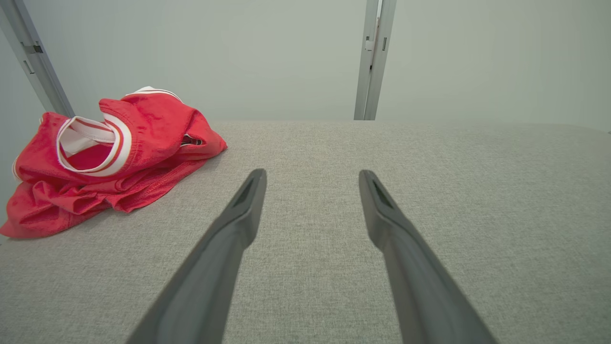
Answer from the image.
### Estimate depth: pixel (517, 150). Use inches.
About 14.4in

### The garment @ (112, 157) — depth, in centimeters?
About 23.6cm

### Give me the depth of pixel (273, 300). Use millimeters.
About 183mm

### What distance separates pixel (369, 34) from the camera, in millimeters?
About 662mm

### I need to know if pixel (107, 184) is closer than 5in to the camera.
No

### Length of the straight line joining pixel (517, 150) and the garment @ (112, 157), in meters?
About 0.562m

